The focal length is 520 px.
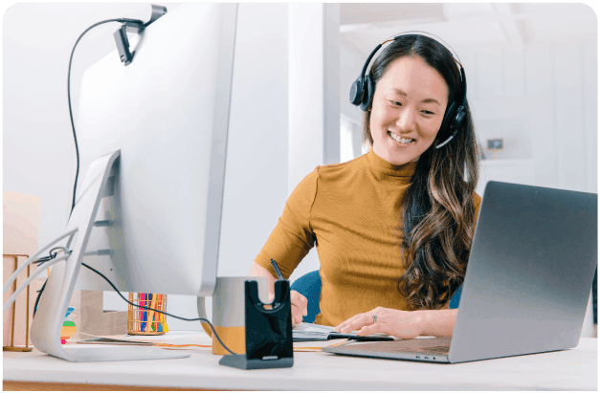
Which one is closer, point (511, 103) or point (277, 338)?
point (277, 338)

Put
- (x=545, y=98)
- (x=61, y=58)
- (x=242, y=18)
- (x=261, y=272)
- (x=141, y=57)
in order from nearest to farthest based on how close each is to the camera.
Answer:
(x=141, y=57) → (x=261, y=272) → (x=61, y=58) → (x=242, y=18) → (x=545, y=98)

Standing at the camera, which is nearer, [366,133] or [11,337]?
[11,337]

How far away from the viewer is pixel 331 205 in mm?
1443

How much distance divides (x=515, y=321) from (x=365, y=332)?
0.26 metres

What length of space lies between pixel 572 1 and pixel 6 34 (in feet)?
13.1

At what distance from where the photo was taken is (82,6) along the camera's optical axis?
6.26ft

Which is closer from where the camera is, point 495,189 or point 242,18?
point 495,189

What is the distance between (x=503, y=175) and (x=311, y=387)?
483 cm

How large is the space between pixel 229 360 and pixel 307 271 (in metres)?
2.01

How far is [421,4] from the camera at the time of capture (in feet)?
12.4

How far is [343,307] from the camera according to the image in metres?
1.38

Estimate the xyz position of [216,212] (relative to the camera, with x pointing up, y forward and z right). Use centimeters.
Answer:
(-2, 64, -10)

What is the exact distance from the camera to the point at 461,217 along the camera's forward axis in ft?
4.22

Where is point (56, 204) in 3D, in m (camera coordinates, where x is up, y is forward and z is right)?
(-0.03, 1.78, -0.83)

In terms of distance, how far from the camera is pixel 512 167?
4.95m

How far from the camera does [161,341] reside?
36.8 inches

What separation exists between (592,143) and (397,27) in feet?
6.58

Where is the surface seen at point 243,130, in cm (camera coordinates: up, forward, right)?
(32, 252, -27)

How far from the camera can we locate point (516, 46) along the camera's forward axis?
504 centimetres

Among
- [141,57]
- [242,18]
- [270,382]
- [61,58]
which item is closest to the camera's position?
[270,382]

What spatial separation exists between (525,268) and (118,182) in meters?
0.59

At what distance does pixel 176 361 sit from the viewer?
2.19 feet
